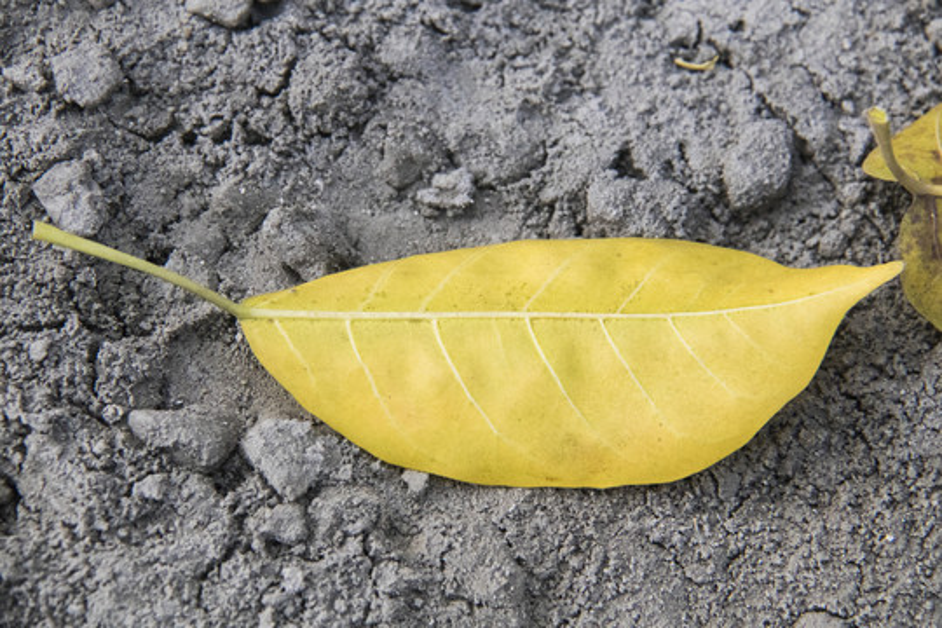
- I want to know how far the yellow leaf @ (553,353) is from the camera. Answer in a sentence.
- The z-distance from the camera to the yellow leaf @ (553,353) is 0.245 meters.
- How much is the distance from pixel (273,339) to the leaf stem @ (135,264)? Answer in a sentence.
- The straight-line distance between pixel (273,339) and the leaf stem @ (135,264) is 0.030 meters.
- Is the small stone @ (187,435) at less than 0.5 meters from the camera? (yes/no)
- yes
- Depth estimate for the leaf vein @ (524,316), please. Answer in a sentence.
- The depth of the leaf vein @ (524,316) is 0.246 meters.
